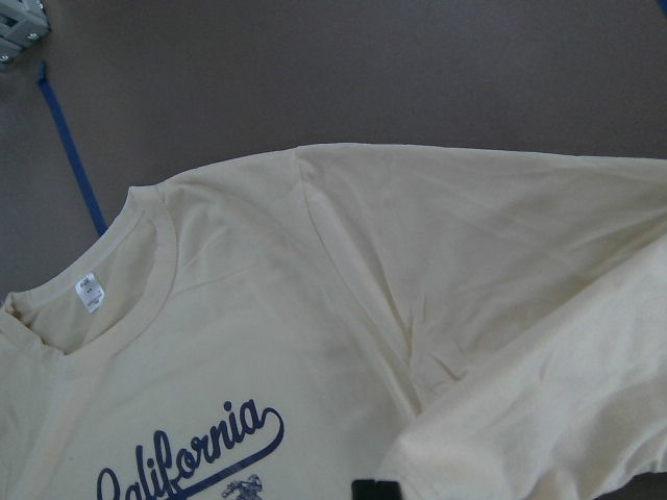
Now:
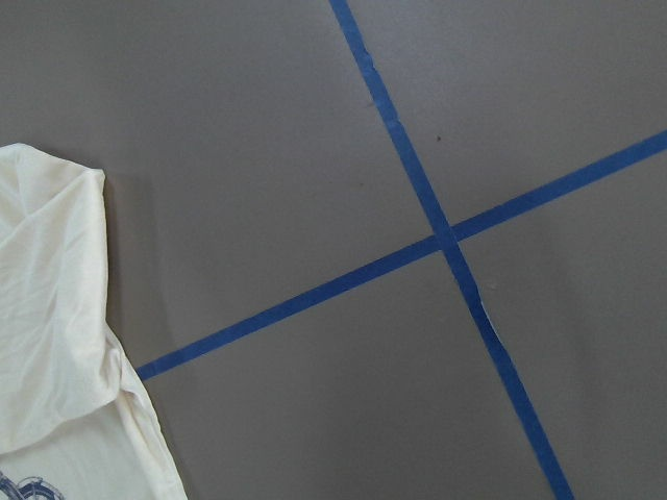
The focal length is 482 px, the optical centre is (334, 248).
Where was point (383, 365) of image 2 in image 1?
out of view
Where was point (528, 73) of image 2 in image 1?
out of view
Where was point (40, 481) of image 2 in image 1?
out of view
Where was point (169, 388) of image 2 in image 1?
hidden
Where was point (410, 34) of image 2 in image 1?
out of view
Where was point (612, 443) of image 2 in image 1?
out of view
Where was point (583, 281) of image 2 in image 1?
out of view
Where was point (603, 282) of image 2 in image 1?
out of view
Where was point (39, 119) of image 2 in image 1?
[279, 126]
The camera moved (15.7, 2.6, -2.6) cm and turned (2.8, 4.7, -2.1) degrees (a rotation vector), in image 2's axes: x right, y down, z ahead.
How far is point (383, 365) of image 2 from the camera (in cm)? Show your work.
In image 1: out of view, so can't triangulate
Estimated depth ~ 29.4 cm
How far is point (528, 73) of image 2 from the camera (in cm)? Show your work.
In image 1: out of view, so can't triangulate
Estimated depth ~ 28.5 cm
